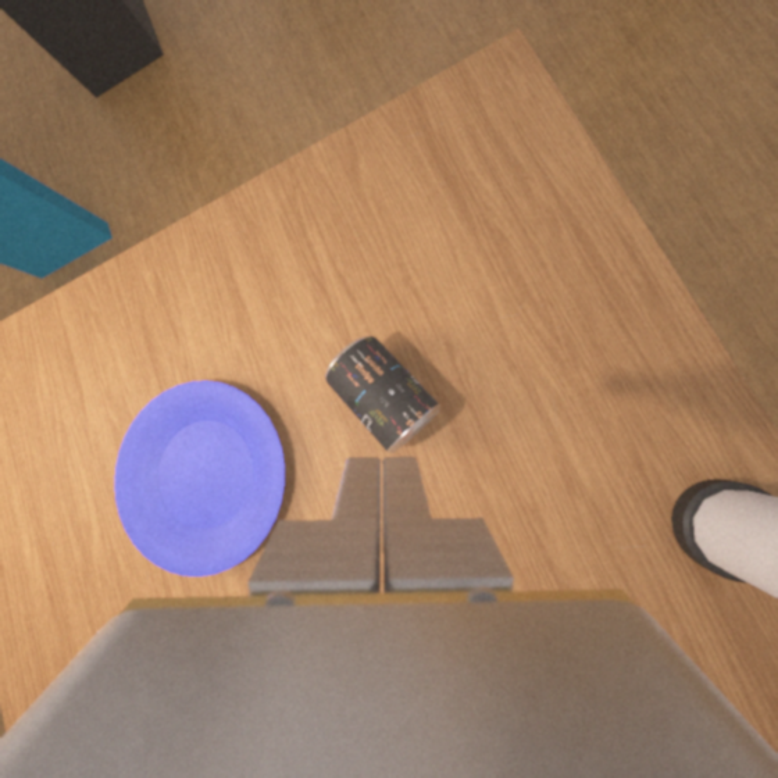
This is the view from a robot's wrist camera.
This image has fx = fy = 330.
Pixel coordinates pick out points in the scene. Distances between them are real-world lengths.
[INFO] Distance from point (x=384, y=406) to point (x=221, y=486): 24.9 cm
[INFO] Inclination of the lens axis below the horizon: 78 degrees
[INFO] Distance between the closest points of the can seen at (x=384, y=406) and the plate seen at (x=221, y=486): 8.9 cm
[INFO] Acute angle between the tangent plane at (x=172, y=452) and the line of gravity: 89 degrees
